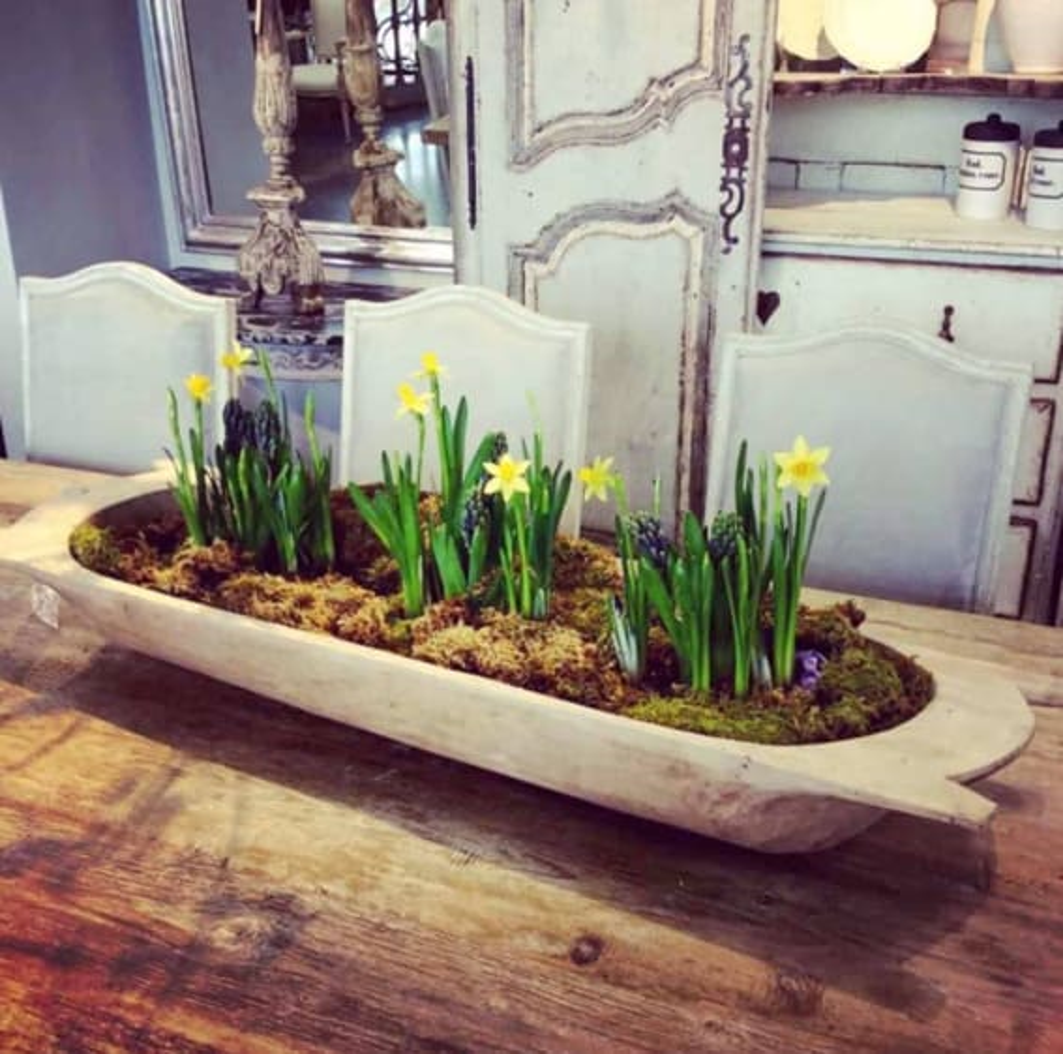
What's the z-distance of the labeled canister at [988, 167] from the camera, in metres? 3.3m
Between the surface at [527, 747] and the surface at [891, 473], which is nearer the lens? The surface at [527, 747]
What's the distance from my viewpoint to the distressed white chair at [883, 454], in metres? 2.4m
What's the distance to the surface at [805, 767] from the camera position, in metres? 1.7m
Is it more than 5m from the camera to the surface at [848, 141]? No
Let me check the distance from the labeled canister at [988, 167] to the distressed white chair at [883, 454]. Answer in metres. 1.1m
